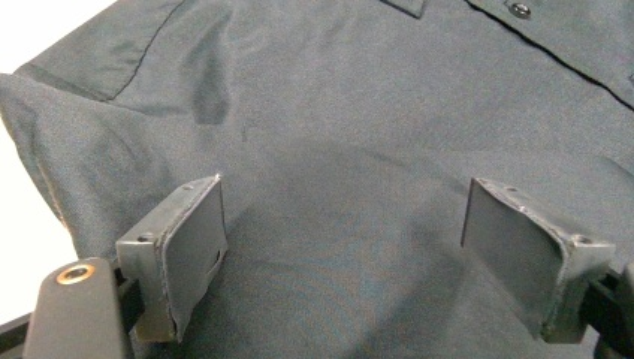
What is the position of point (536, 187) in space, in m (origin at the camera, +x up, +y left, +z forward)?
(-0.003, -0.070, 0.103)

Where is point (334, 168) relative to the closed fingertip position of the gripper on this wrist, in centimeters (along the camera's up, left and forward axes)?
(1.2, 0.3, 0.8)

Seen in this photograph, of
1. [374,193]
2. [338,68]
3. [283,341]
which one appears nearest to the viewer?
[283,341]

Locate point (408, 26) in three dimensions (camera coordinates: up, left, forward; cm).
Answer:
(7.5, -4.5, 15.8)

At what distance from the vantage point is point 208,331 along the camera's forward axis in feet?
0.31

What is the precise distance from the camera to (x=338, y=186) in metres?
0.12

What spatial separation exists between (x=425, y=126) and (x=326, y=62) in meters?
0.05

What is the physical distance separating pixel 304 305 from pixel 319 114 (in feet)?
0.24

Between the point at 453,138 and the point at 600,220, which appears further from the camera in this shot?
the point at 453,138

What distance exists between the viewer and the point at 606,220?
0.11 m

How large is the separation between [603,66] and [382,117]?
10.6 centimetres

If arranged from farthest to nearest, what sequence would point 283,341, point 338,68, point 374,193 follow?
1. point 338,68
2. point 374,193
3. point 283,341

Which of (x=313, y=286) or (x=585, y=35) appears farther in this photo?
(x=585, y=35)

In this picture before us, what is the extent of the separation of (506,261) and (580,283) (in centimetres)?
1.6

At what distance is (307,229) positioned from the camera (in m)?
0.11

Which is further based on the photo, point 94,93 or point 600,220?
point 94,93

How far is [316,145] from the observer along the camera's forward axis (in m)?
0.13

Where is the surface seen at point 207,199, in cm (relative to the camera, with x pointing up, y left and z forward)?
(-0.5, 2.8, 8.3)

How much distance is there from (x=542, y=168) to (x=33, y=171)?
7.23 inches

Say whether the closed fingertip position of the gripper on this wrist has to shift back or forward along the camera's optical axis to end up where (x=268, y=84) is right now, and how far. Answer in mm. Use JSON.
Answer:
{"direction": "forward", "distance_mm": 26}

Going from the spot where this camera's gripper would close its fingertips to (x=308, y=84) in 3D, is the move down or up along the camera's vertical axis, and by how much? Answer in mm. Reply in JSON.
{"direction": "up", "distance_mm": 49}

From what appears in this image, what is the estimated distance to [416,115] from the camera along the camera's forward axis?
13.3 cm

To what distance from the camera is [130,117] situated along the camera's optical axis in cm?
12.8

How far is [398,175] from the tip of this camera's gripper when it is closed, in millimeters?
24

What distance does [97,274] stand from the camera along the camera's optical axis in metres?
0.06

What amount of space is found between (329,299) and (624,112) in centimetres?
14.3

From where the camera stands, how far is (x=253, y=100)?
135 mm
